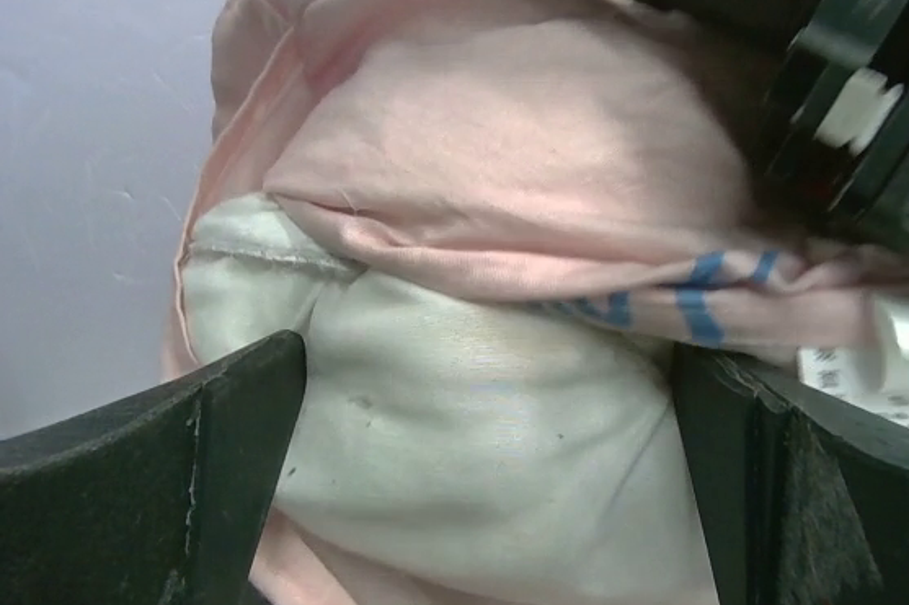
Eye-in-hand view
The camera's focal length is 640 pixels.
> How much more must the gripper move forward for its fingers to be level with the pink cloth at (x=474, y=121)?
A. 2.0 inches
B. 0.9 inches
B.
